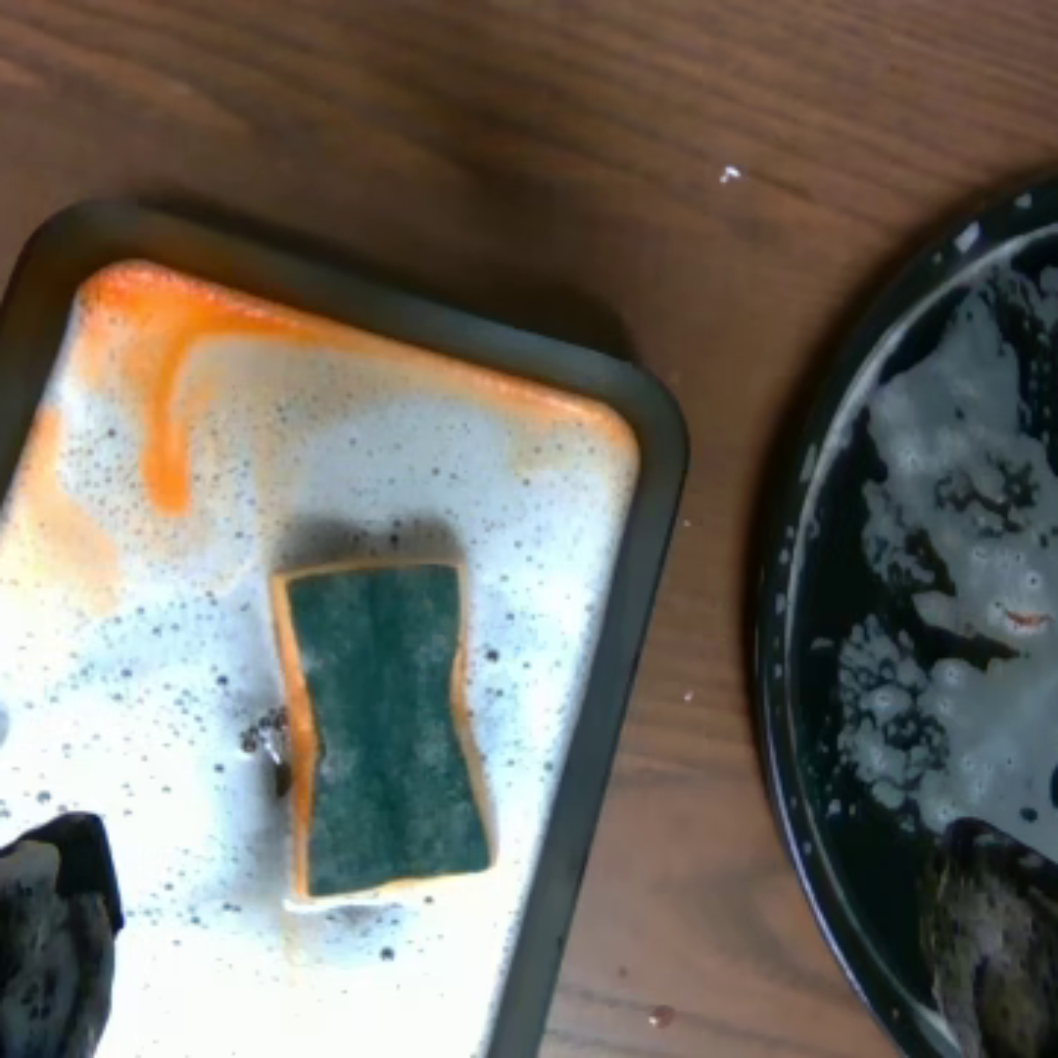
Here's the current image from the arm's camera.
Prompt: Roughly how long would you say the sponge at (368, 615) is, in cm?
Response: close to 8.8cm

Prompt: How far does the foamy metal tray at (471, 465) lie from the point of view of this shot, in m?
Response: It's roughly 0.296m from the lens.

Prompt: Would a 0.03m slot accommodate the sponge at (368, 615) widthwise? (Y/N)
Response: N

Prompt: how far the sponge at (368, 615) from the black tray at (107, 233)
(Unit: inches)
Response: Straight line: 5.2in.

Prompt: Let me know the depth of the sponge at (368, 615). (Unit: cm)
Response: About 26.0cm.

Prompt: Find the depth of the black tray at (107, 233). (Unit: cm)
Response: Looks like 26.8cm.

